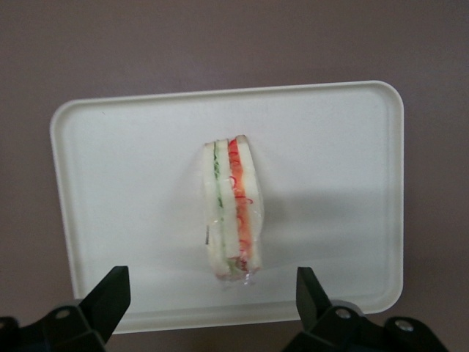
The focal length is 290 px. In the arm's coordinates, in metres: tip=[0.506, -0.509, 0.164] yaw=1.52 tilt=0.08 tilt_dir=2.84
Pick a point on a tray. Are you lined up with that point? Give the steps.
Tray: pixel (133, 147)
Going straight down, the gripper lands at: (220, 226)
Error right in the image ≈ -0.098 m
Error up in the image ≈ 0.075 m
Image right, in the arm's axes = (cos(yaw), sin(yaw)) = (cos(1.52), sin(1.52)) = (0.051, 0.999)
Image up, in the arm's axes = (-sin(yaw), cos(yaw)) = (-0.999, 0.051)
Move = error right * image right + error up * image up = -0.098 * (0.051, 0.999) + 0.075 * (-0.999, 0.051) = (-0.080, -0.094) m
New position = tip + move = (0.506, -0.509) + (-0.080, -0.094) = (0.426, -0.603) m
Distance to move = sqrt((-0.080)^2 + (-0.094)^2) = 0.123 m
Lined up (within 0.02 m)? 0.123 >= 0.02, so no
